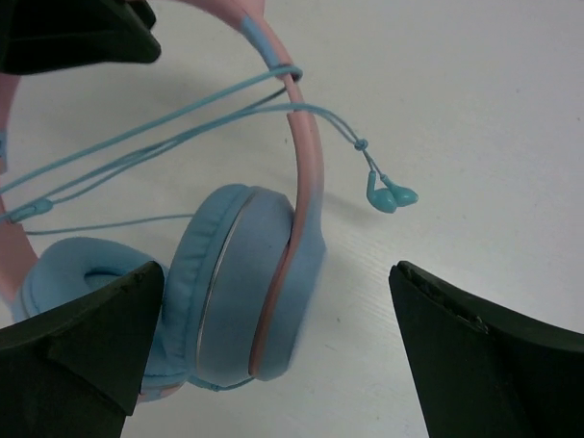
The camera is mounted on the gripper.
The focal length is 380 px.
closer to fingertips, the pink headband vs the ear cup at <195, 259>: The ear cup.
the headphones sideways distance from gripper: 11 mm left.
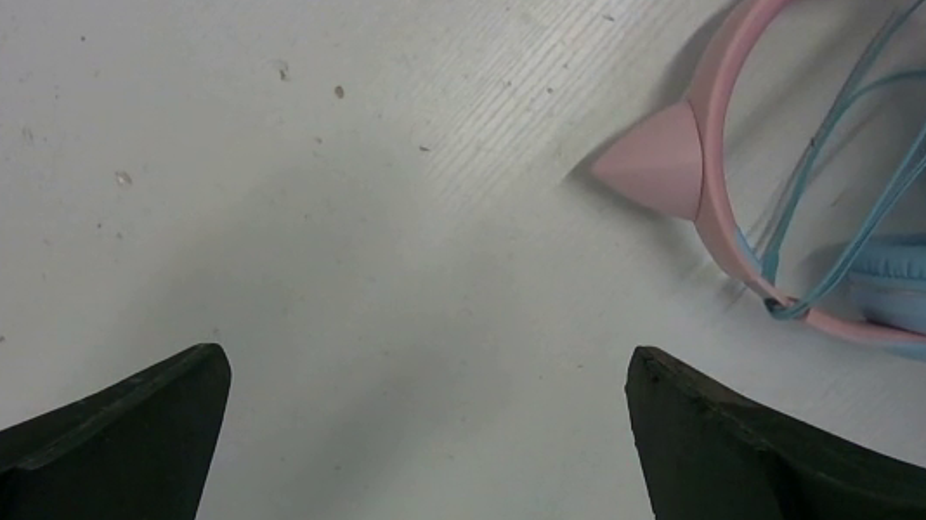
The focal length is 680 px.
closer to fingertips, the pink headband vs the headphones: The pink headband.
